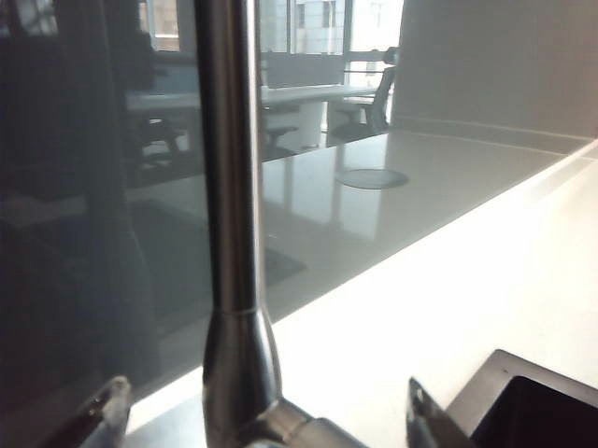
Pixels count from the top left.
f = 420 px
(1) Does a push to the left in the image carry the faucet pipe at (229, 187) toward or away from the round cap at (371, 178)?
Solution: away from
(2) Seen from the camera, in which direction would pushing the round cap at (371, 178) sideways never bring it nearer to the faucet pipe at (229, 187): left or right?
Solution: right
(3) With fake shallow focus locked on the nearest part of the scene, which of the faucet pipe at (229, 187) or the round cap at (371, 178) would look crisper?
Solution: the faucet pipe
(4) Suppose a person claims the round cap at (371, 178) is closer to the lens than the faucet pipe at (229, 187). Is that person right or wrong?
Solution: wrong
